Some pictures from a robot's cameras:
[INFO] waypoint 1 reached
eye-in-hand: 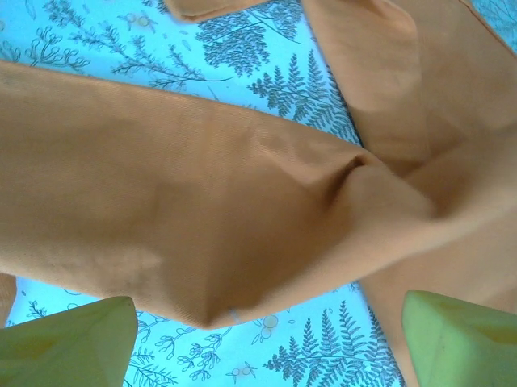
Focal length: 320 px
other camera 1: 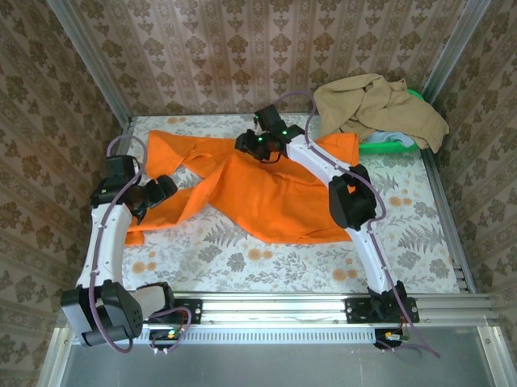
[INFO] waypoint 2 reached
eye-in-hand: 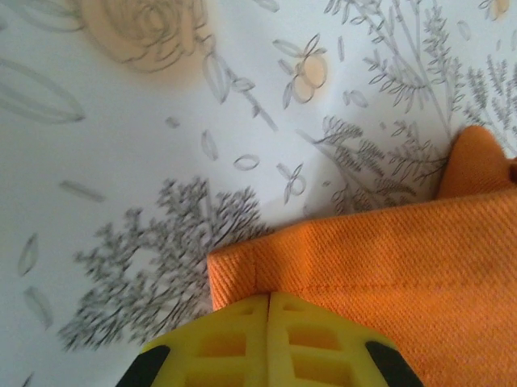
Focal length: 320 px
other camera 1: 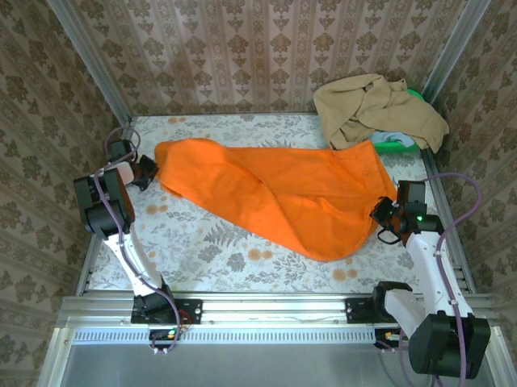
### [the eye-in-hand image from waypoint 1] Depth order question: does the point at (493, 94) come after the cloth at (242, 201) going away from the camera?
Yes.

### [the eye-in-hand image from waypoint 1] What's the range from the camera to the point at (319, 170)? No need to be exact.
25 cm.

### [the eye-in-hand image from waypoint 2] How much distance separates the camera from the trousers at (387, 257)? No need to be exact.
10 cm.

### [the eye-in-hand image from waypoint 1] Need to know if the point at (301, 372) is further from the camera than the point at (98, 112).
Yes.

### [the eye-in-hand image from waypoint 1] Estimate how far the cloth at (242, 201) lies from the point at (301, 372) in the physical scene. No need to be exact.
16 cm.

